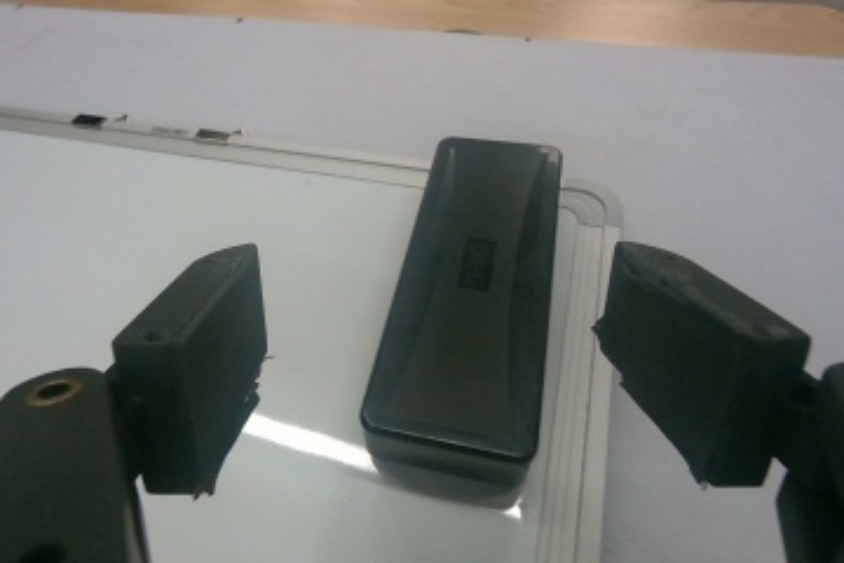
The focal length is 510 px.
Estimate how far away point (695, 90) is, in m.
0.28
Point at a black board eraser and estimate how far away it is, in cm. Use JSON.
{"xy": [455, 385], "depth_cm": 14.7}
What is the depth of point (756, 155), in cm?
24.3
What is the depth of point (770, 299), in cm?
19.7
